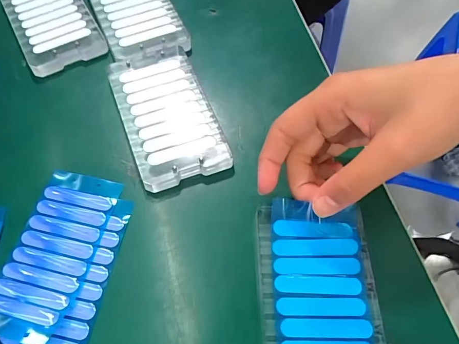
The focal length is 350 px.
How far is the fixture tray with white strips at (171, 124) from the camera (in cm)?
27.7
